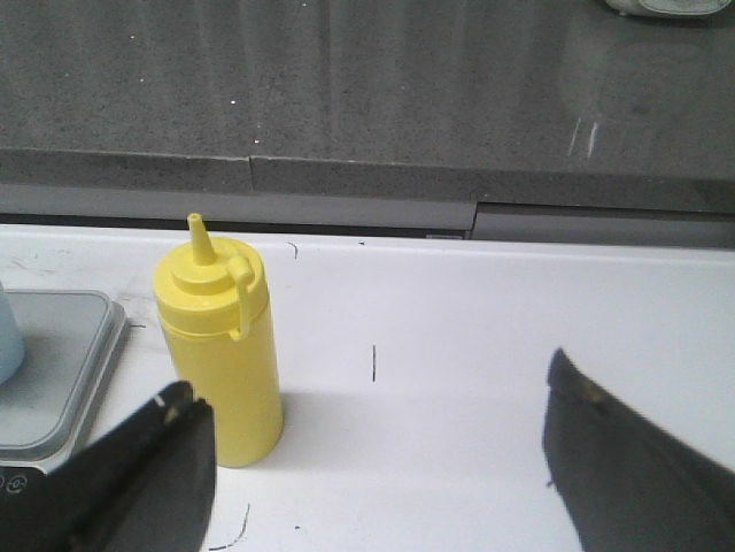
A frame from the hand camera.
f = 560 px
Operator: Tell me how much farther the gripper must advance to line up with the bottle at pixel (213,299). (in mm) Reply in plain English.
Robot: 170mm along the approach axis.
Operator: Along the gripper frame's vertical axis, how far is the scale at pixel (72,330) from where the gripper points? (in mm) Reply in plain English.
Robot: It's 129mm down in the gripper's frame.
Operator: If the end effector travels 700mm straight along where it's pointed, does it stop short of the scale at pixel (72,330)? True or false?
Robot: False.
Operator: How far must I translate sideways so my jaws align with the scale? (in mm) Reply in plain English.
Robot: 227mm left, roughly.
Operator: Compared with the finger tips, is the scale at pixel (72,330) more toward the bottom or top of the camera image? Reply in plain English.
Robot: The scale at pixel (72,330) is nearer the top of the camera image than the finger tips.
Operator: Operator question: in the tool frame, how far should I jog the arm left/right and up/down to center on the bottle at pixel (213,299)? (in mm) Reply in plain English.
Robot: Shift 83mm left and 50mm down.
